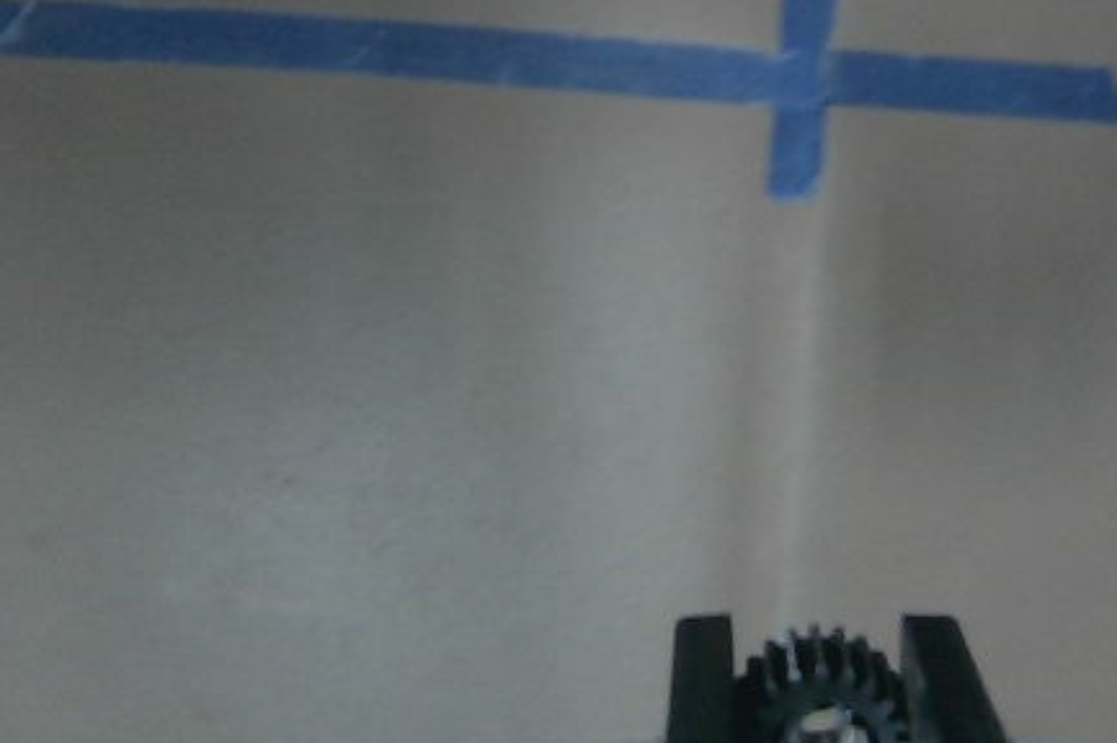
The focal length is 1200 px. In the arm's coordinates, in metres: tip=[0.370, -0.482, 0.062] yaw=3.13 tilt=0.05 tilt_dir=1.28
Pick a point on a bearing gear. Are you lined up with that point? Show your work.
Bearing gear: at (821, 697)
Where the gripper would land: (795, 502)
Offset right in the picture ≈ -0.001 m
Offset up in the picture ≈ 0.014 m, after correcting for the viewing angle (in raw pixels, the point is below the landing spot)
Picture right, in the arm's axes = (cos(yaw), sin(yaw)) = (cos(3.13), sin(3.13)) = (-1.000, 0.012)
Picture up, in the arm's axes = (-sin(yaw), cos(yaw)) = (-0.012, -1.000)
Move = offset right · picture right + offset up · picture up = -0.001 · (-1.000, 0.012) + 0.014 · (-0.012, -1.000) = (0.001, -0.014) m
Goal = tip + move = (0.370, -0.482) + (0.001, -0.014) = (0.371, -0.496) m
Distance to move = √(0.001² + (-0.014)²) = 0.014 m
Lined up (within 0.02 m)? 0.014 < 0.02, so yes
